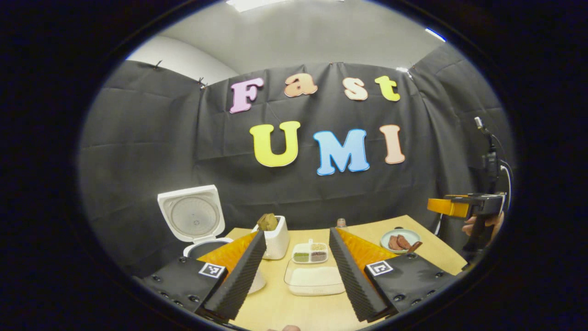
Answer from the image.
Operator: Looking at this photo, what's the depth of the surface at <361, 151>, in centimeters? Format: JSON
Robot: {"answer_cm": 89.5}
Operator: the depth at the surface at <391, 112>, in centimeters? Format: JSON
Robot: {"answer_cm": 85.2}
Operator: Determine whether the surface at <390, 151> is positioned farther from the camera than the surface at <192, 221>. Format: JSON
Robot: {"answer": true}
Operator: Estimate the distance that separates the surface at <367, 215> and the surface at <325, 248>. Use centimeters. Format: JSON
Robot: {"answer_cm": 47.0}
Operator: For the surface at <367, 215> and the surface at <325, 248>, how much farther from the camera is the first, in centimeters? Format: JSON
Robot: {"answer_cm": 29.6}
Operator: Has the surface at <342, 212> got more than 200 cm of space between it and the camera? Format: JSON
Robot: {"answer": false}
